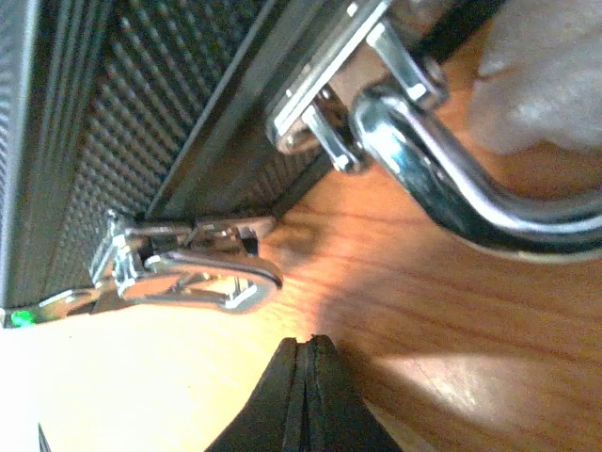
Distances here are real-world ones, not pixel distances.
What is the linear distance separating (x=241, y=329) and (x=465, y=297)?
0.079 metres

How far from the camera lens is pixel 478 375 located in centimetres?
6.8

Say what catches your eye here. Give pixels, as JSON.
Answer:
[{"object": "latch", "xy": [189, 278]}]

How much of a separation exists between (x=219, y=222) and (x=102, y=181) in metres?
0.025

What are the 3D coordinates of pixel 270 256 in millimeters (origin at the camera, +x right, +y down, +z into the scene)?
(-9, 9, 111)

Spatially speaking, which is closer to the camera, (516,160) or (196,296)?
(516,160)

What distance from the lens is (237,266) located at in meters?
0.077

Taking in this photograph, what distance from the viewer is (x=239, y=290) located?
90 millimetres

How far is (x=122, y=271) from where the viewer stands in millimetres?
66

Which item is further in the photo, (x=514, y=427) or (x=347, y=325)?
(x=347, y=325)

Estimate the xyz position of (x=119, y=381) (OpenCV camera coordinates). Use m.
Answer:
(-0.113, 0.098, 0.228)

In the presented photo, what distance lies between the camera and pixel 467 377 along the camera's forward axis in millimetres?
70

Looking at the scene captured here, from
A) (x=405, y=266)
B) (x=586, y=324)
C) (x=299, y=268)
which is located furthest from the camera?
(x=299, y=268)

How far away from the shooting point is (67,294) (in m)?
0.082

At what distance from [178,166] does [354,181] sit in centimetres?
4.2

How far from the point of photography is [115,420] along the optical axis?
242 millimetres

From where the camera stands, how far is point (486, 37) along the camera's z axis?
6.0 cm
